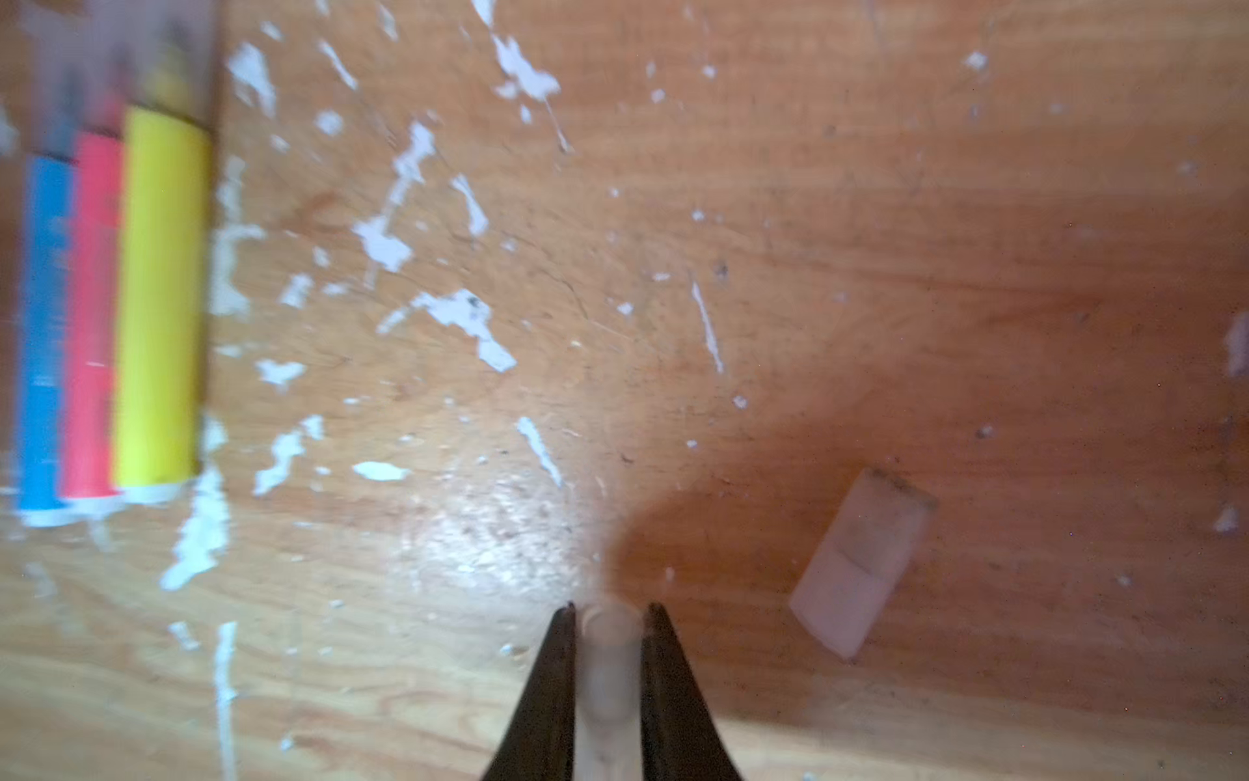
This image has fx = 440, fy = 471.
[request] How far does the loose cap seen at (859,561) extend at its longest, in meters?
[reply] 0.040m
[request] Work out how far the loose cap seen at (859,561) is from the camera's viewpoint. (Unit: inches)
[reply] 4.0in
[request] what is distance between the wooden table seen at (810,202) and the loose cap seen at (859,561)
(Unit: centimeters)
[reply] 7.8cm
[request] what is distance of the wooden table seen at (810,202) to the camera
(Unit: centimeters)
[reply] 10.0cm
